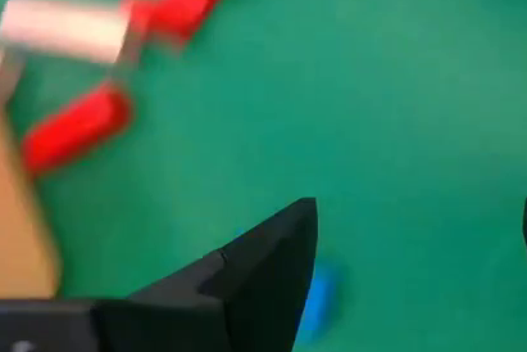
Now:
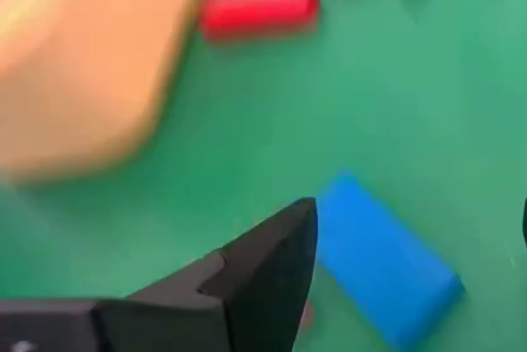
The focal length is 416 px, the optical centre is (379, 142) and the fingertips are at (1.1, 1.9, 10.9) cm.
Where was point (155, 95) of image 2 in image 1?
[45, 245]
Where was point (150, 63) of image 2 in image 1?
[20, 228]
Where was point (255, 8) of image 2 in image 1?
[72, 124]
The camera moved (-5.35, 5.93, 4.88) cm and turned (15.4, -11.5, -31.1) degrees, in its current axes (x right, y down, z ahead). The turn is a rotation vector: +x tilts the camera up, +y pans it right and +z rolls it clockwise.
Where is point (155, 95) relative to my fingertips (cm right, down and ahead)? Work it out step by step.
In image 1: (45, 245)
Lens distortion: small
Corrected for the turn = (45, 245) rotated by (-15.4, 11.5, 31.1) degrees = (120, 188)
Shift in y = 188 - 95 = 93 px
Pixels from centre = 188 - 142 = 46 px
Depth = (focal length * move down - pixels from centre * move ahead) / shift = (416 * 5.93 - 46 * 4.88) / 93 = (2466.88 - 224.48) / 93 = 2242.4 / 93 = 24.1 cm
Right of the camera = (x - centre x) * depth / focal length = (155 - 379) * 24.1 / 416 = -13.0 cm
Down from the camera = (y - centre y) * depth / focal length = (95 - 142) * 24.1 / 416 = -2.7 cm
From the fingertips = (right, down, depth) - fingertips = (-13.0, -2.7, 24.1) - (1.1, 1.9, 10.9) = (-14.1, -4.6, 13.2) cm
If I closed now, would that point be between the fingertips? no
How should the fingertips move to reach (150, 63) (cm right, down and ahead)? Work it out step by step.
In image 1: (20, 228)
Lens distortion: small
Corrected for the turn = (20, 228) rotated by (-15.4, 11.5, 31.1) degrees = (115, 164)
Shift in y = 164 - 63 = 101 px
Pixels from centre = 164 - 142 = 22 px
Depth = (focal length * move down - pixels from centre * move ahead) / shift = (416 * 5.93 - 22 * 4.88) / 101 = (2466.88 - 107.36) / 101 = 2359.52 / 101 = 23.4 cm
Right of the camera = (x - centre x) * depth / focal length = (150 - 379) * 23.4 / 416 = -12.9 cm
Down from the camera = (y - centre y) * depth / focal length = (63 - 142) * 23.4 / 416 = -4.4 cm
From the fingertips = (right, down, depth) - fingertips = (-12.9, -4.4, 23.4) - (1.1, 1.9, 10.9) = (-14.0, -6.3, 12.5) cm
If I closed now, would that point be between the fingertips? no
